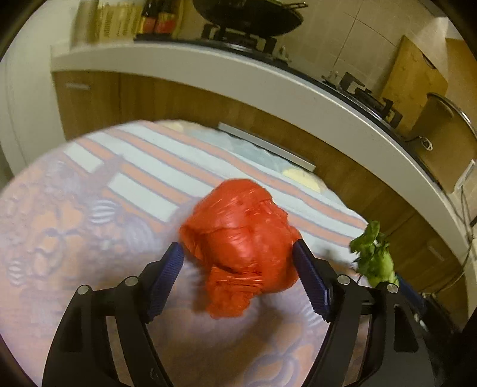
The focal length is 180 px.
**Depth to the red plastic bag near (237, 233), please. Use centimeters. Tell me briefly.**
In this image, the depth of the red plastic bag near (237, 233) is roughly 9.5 cm.

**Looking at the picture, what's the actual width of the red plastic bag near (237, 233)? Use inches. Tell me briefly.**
In reality, the red plastic bag near (237, 233) is 2.5 in wide.

